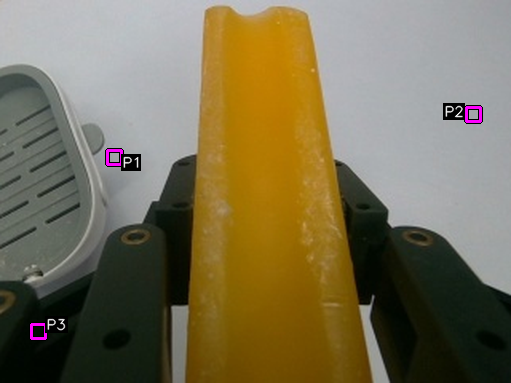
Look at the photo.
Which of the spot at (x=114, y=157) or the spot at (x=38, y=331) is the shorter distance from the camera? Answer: the spot at (x=38, y=331)
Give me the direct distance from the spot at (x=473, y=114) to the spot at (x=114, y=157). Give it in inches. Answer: 10.8 inches
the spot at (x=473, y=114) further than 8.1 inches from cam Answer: yes
